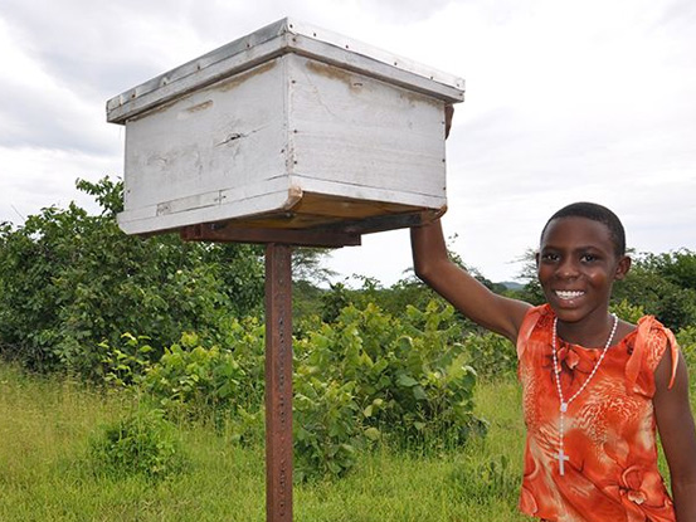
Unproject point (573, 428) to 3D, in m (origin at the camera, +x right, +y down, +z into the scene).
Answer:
(0.63, 0.47, 1.99)

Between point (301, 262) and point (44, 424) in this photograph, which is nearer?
point (44, 424)

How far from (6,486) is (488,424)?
11.4ft

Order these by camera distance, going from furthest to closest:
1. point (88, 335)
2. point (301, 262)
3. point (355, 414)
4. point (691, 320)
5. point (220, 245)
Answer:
point (301, 262) → point (691, 320) → point (220, 245) → point (88, 335) → point (355, 414)

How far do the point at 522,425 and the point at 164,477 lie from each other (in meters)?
3.05

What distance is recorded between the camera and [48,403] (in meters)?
6.57

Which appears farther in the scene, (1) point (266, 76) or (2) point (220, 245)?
(2) point (220, 245)

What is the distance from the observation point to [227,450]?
508cm

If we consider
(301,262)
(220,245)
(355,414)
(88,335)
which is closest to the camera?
(355,414)

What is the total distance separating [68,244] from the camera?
838 centimetres

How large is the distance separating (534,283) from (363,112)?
15775 mm

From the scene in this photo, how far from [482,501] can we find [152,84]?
121 inches

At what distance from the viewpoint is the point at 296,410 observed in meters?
4.80

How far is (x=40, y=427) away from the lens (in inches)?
218

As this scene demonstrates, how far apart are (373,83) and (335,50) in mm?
206

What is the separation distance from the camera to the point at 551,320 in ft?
7.19

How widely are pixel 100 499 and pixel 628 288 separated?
15.1 m

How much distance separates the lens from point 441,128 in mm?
2265

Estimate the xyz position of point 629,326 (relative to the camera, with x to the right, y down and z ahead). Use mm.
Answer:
(812, 188, 2053)

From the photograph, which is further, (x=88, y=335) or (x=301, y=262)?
(x=301, y=262)

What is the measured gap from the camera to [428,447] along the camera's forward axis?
5.15 meters

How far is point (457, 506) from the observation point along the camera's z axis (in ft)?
13.1

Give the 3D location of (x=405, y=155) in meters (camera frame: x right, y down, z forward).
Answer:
(0.17, -0.32, 2.13)
